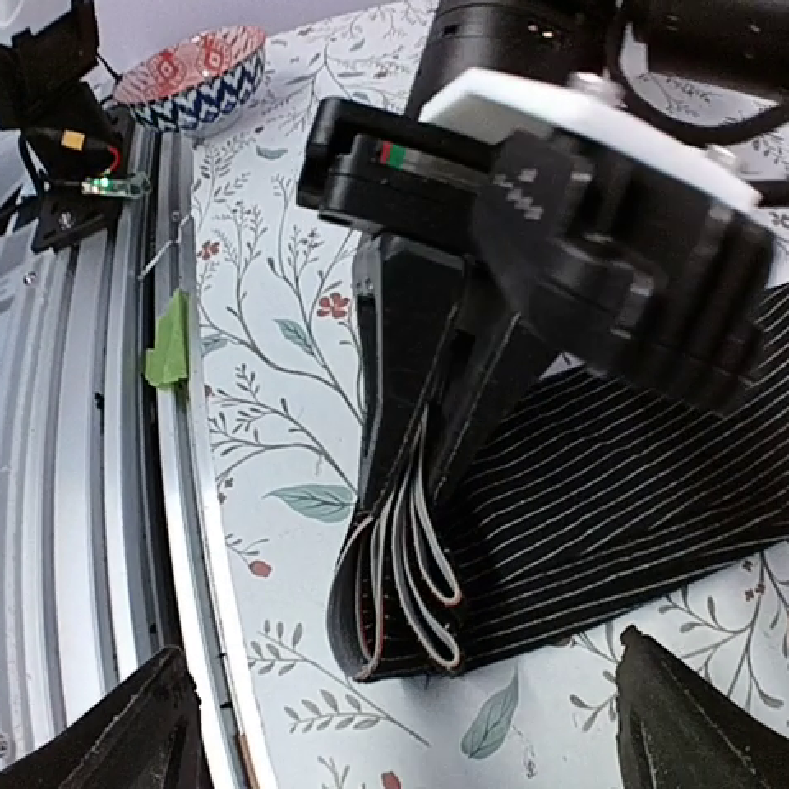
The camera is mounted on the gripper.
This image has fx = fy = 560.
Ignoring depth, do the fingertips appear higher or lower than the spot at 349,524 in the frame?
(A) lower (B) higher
A
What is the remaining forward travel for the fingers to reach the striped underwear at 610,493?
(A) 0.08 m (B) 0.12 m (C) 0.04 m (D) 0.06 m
A
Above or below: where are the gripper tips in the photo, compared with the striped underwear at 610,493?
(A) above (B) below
B
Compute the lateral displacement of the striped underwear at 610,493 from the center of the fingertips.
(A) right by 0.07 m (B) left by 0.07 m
A
